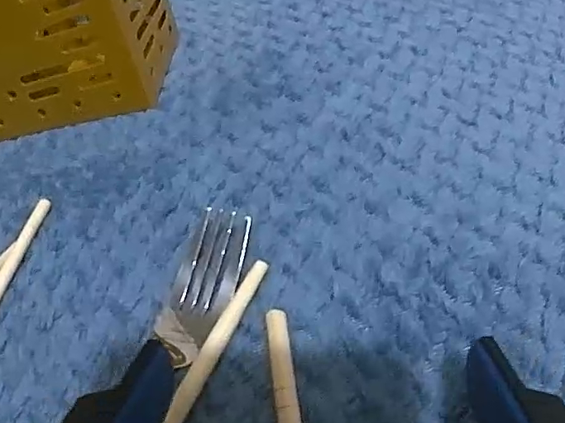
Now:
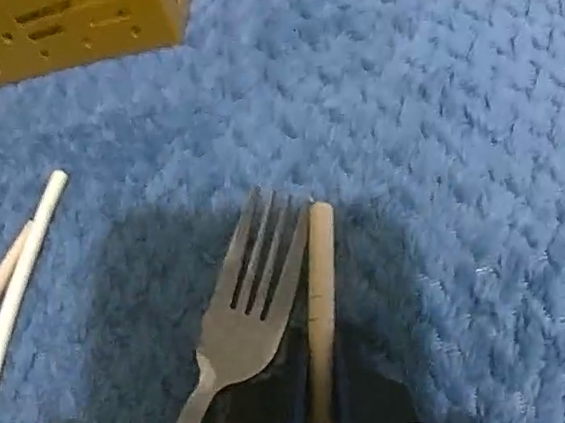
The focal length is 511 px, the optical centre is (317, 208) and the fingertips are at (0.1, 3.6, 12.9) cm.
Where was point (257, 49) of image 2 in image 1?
[214, 110]
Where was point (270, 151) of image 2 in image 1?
[216, 183]
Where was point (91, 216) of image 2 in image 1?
[67, 233]
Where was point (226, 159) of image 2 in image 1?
[181, 189]
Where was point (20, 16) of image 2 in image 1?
[23, 75]
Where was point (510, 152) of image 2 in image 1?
[416, 174]
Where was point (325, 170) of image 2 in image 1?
[259, 195]
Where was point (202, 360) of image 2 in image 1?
[149, 339]
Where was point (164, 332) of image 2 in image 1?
[117, 319]
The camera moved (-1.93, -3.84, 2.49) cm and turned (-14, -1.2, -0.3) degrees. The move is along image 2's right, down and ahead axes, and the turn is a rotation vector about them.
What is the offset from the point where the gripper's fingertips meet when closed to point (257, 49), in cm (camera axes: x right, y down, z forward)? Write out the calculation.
In image 1: (214, 110)
Lens distortion: small
With the camera's turn undone = (214, 110) rotated by (14, 1.2, 0.3) degrees = (218, -29)
Parallax in y = -29 - 49 = -78 px
Pixels from centre = -29 - 208 = -237 px
Depth = (focal length * move down - pixels from centre * move ahead) / parallax = (511 * (-3.84) - (-237) * 2.49) / (-78) = (-1962.24 - (-590.13)) / (-78) = -1372.11 / (-78) = 17.6 cm
Right of the camera: about -2.1 cm
Down from the camera: about -5.7 cm
Offset = (right, down, depth) - fingertips = (-2.1, -5.7, 17.6) - (0.1, 3.6, 12.9) = (-2.2, -9.3, 4.7) cm
If I closed now, would that point be between the fingertips? no
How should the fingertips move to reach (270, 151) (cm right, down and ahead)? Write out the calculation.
In image 1: (216, 183)
Lens distortion: small
With the camera's turn undone = (216, 183) rotated by (14, 1.2, 0.3) degrees = (223, 54)
Parallax in y = 54 - 151 = -97 px
Pixels from centre = 54 - 208 = -154 px
Depth = (focal length * move down - pixels from centre * move ahead) / parallax = (511 * (-3.84) - (-154) * 2.49) / (-97) = (-1962.24 - (-383.46)) / (-97) = -1578.78 / (-97) = 16.3 cm
Right of the camera = (x - centre x) * depth / focal length = (270 - 317) * 16.3 / 511 = -1.5 cm
Down from the camera = (y - centre y) * depth / focal length = (151 - 208) * 16.3 / 511 = -1.8 cm
Offset = (right, down, depth) - fingertips = (-1.5, -1.8, 16.3) - (0.1, 3.6, 12.9) = (-1.6, -5.4, 3.4) cm
If I closed now, would that point be between the fingertips? no
